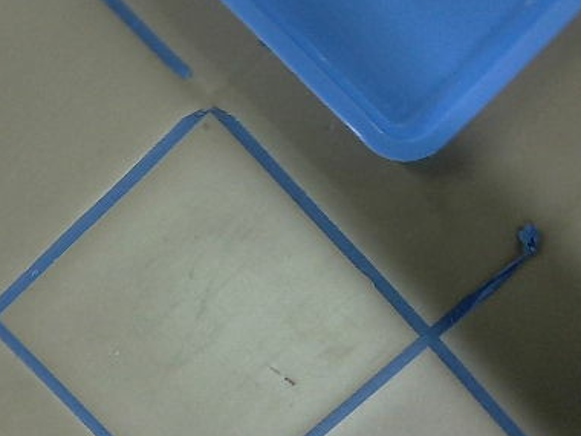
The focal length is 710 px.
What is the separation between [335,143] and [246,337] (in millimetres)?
162

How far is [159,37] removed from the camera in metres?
0.510

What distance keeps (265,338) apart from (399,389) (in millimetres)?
110

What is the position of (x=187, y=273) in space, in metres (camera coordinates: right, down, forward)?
(-0.079, 0.042, 0.536)

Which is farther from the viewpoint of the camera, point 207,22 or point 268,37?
point 207,22

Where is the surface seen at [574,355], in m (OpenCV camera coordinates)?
(0.213, 0.104, 0.543)

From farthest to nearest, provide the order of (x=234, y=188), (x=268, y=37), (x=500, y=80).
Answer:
(x=234, y=188) > (x=500, y=80) > (x=268, y=37)

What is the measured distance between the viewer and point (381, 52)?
511 millimetres

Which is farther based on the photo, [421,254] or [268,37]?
[421,254]

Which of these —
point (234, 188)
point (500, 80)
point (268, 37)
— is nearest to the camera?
point (268, 37)

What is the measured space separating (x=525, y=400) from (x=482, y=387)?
34 millimetres

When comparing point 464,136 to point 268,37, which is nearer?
point 268,37

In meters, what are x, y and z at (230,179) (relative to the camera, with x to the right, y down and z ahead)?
(-0.045, -0.029, 0.525)

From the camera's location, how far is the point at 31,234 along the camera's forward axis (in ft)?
1.744

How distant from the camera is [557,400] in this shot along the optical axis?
548mm

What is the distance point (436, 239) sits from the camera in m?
0.530

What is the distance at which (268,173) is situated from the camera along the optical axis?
0.525 metres

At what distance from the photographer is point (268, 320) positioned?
0.541 metres

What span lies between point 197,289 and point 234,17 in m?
0.204

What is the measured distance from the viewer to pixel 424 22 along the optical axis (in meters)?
0.507

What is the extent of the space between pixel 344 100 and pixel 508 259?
6.87 inches

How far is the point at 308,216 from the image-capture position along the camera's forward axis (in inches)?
20.82

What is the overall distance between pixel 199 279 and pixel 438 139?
8.00 inches
